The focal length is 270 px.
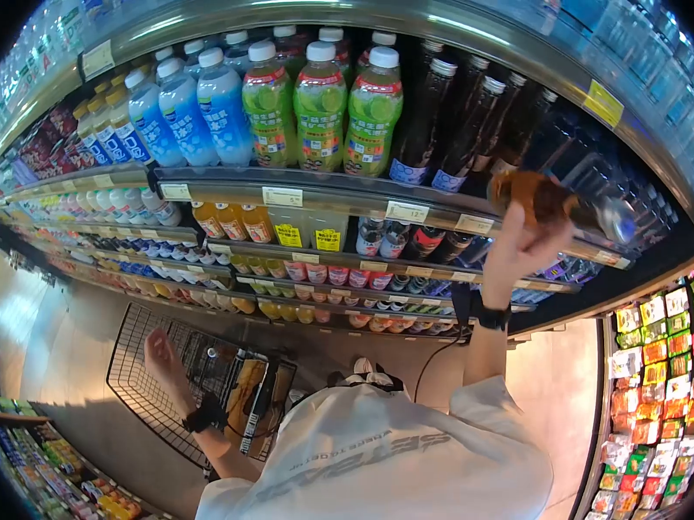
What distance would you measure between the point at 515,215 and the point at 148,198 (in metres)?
0.663

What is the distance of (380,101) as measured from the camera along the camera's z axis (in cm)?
25.8

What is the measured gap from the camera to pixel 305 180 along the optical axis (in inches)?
15.40

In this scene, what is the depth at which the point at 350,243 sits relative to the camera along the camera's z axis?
660mm

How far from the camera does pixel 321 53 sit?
0.722 ft

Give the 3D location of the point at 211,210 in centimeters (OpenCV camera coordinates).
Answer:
(-29.7, -11.0, 52.5)

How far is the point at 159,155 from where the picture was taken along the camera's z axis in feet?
1.086

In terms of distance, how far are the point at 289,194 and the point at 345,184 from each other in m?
0.088

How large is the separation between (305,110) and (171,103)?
0.189 meters

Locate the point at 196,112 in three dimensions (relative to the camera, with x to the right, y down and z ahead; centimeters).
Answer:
(-21.1, -20.7, 28.7)

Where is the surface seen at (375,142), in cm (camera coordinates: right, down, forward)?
(3.6, -15.1, 31.8)

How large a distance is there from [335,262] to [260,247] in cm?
18.7

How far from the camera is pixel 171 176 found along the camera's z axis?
1.259 feet

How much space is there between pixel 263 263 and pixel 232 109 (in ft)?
1.801

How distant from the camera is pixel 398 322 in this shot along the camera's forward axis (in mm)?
1220

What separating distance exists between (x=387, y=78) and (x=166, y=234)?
646 millimetres

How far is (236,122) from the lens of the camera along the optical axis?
310 millimetres

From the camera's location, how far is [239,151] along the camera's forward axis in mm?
353
